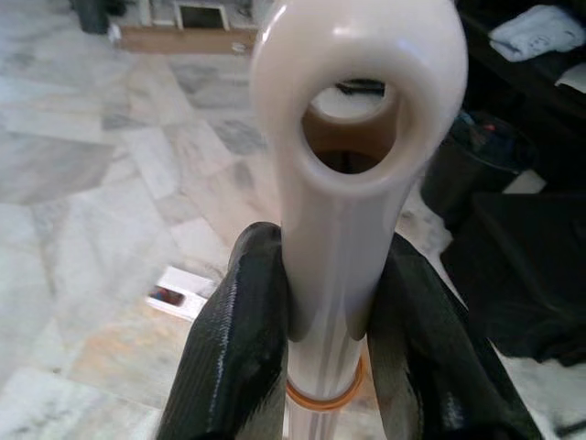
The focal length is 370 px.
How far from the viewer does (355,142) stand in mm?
64

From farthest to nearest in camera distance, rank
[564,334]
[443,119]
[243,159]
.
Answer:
[243,159] → [564,334] → [443,119]

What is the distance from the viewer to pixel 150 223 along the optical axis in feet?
3.364

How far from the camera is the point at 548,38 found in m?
1.084

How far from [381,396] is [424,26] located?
0.069 m

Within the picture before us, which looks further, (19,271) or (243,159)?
(243,159)

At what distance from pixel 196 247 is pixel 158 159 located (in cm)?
37.5

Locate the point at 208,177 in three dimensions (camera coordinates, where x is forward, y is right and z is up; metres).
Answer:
(1.176, -0.279, 0.133)

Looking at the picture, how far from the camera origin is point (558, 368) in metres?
0.950

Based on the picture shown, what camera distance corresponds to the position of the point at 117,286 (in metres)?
0.896

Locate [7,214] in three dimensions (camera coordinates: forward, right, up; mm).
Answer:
(971, -755, 13)

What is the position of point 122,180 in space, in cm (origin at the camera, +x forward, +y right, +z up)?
(111.3, -52.2, 11.8)

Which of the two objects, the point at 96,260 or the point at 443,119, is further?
the point at 96,260

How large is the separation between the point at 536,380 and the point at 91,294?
3.589 ft

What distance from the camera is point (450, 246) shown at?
1090mm

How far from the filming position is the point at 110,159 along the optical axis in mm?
1163

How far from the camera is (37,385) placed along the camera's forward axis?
2.458 feet

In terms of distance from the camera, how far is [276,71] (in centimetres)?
6.3

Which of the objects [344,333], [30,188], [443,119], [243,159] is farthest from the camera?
[243,159]

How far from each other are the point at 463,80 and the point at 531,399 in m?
1.079

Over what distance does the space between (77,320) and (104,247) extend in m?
0.194

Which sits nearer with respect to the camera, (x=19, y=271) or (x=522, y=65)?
(x=19, y=271)

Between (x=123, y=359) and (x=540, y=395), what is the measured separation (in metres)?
0.968
